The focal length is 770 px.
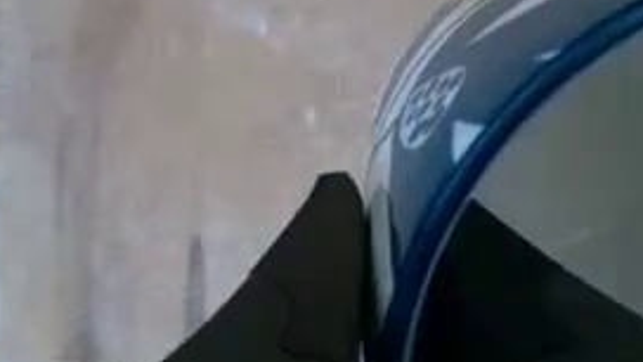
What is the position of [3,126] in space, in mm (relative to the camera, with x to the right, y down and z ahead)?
(-91, -16, 218)

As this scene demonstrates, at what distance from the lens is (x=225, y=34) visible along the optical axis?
211mm

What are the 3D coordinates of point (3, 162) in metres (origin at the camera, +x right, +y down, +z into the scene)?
(-0.091, -0.006, 0.220)

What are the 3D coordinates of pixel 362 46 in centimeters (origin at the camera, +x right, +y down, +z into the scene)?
(1.1, -3.7, 21.0)

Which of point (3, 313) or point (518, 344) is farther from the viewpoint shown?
point (3, 313)

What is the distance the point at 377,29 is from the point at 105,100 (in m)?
0.079

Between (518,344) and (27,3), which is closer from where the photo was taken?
(518,344)

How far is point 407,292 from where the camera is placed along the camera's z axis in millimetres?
74

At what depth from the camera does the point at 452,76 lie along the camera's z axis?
0.299 feet

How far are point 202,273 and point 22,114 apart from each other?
68 millimetres

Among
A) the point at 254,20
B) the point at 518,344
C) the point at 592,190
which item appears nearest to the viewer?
the point at 518,344

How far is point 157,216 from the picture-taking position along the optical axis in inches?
8.73

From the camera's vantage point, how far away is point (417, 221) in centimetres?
7.4

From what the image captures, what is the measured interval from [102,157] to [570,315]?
173 mm

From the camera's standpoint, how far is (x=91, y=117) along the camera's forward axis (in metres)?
0.216

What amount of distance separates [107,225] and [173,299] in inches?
1.12

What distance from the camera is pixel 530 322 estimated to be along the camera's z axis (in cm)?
6.7

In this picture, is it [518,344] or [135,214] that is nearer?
[518,344]

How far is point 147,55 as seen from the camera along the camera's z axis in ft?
0.697

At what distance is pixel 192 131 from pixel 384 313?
0.149 m

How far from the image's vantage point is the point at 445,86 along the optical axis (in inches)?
3.61

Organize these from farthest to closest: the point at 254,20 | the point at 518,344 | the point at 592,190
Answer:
the point at 254,20, the point at 592,190, the point at 518,344
